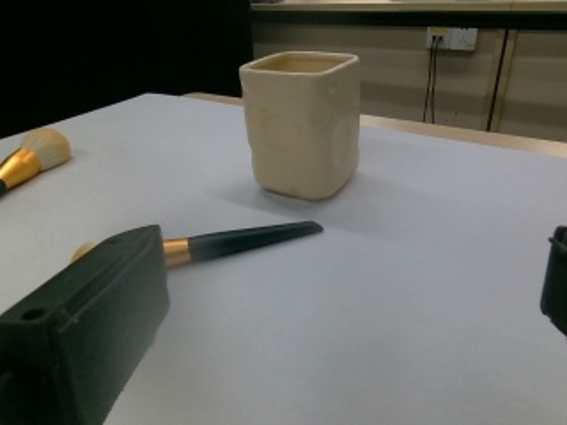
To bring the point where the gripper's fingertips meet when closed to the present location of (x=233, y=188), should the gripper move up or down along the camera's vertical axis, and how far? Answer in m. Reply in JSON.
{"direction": "up", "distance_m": 0.029}

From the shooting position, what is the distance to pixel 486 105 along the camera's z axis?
1.350 meters

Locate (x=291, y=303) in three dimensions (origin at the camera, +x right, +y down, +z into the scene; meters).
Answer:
(0.005, 0.055, 0.235)

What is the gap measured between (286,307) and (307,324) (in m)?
0.020

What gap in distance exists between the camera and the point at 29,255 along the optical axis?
1.000 ft

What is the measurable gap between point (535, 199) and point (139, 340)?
331mm

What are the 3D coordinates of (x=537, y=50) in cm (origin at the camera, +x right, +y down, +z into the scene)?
(84.1, -53.8, 119.4)

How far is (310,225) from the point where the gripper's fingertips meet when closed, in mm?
182

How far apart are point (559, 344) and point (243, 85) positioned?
0.891 ft

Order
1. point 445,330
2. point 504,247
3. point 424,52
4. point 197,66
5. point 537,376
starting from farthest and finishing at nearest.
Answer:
point 424,52
point 197,66
point 504,247
point 445,330
point 537,376

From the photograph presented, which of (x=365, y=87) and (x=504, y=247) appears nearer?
(x=504, y=247)

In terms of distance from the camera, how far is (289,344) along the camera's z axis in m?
0.210

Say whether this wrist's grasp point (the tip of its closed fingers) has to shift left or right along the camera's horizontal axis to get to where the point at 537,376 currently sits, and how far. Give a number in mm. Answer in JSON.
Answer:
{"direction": "right", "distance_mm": 104}

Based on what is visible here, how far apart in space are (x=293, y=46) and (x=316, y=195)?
151.5 centimetres

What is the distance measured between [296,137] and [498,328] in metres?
0.190

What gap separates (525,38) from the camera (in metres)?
1.196

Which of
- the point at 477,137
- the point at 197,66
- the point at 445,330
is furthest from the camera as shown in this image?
the point at 197,66

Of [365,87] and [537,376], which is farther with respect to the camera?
[365,87]

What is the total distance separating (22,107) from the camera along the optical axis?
0.926 m

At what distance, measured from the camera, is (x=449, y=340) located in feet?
0.650

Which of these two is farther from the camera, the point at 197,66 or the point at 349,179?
the point at 197,66

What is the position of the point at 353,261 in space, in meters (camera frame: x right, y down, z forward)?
(0.048, 0.034, 0.262)

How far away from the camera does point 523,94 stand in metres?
1.274

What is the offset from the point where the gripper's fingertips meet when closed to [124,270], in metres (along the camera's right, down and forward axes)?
(-0.048, 0.004, -0.037)

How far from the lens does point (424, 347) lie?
0.646ft

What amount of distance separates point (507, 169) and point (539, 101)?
117.8cm

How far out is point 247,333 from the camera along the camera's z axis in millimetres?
219
